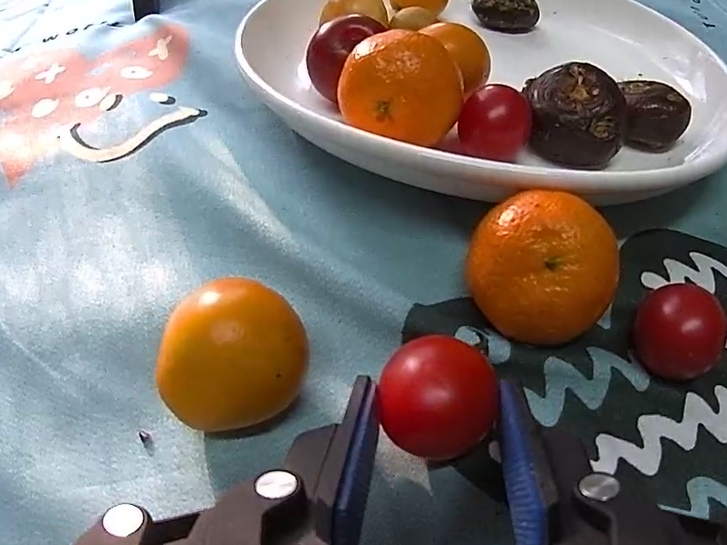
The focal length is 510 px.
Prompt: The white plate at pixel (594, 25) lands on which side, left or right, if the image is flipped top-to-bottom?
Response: Right.

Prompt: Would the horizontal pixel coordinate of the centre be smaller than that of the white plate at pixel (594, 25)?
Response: Yes.

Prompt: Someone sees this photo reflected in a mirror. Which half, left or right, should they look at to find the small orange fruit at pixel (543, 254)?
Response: Left.

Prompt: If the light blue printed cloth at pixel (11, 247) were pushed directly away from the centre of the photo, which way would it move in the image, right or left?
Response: Left.

